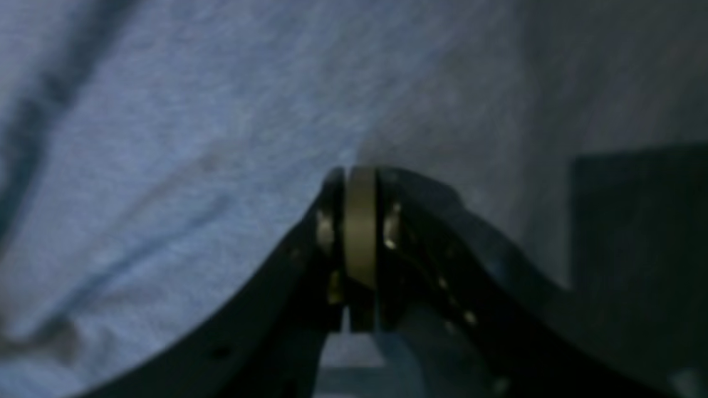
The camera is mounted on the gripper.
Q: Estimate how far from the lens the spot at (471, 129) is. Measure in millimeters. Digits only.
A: 111
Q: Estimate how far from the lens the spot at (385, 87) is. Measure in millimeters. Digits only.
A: 123
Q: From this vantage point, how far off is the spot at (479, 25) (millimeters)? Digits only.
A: 106
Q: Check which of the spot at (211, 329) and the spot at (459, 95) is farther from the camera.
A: spot at (459, 95)
